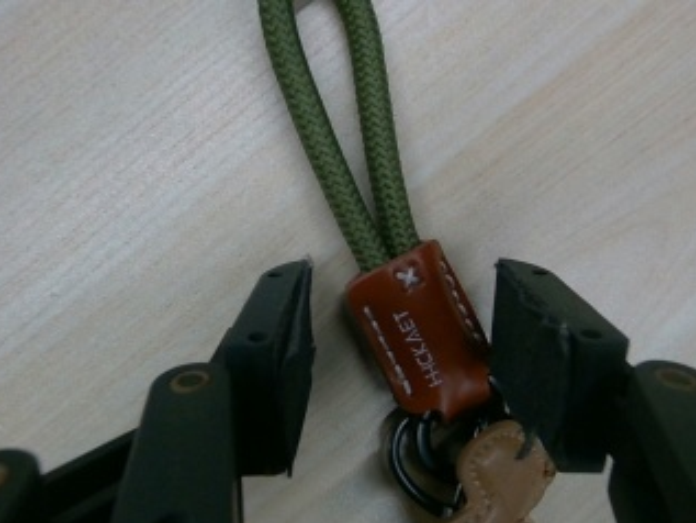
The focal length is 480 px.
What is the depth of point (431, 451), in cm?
10.5
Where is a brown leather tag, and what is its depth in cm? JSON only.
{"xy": [407, 299], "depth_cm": 10.0}
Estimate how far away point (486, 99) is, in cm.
10.9
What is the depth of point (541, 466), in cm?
9.0
